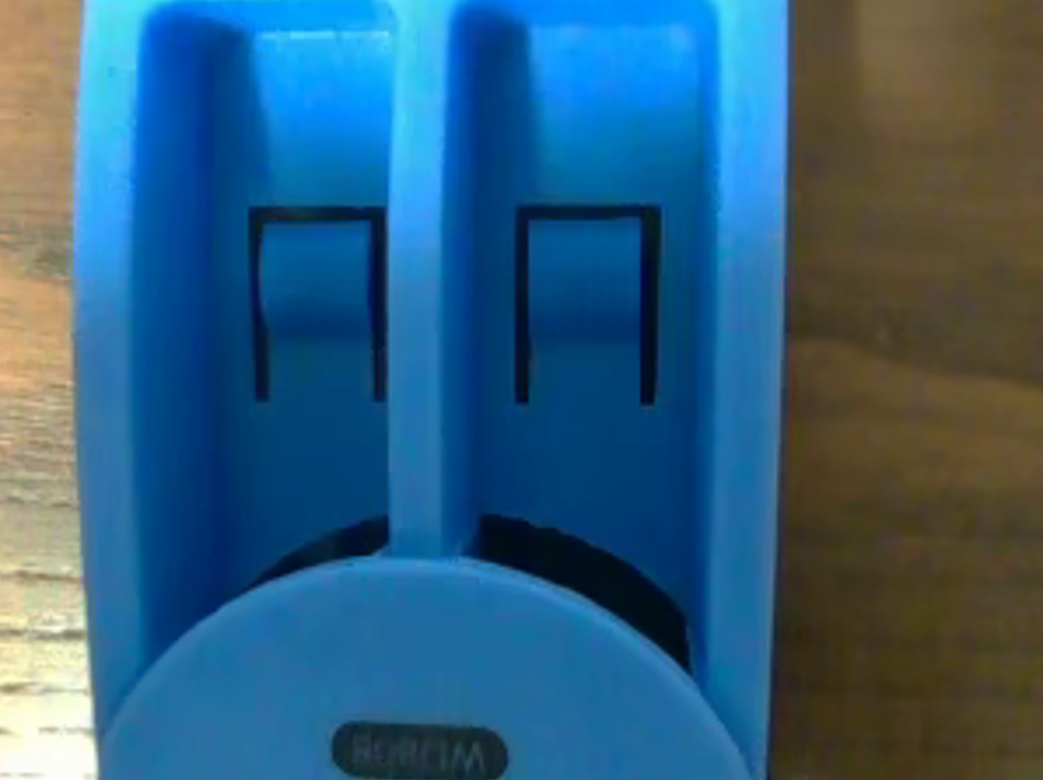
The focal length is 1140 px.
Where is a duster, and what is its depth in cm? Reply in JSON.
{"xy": [428, 410], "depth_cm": 8.1}
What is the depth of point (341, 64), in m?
0.090
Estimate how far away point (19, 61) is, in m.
0.104
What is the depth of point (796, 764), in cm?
10.9
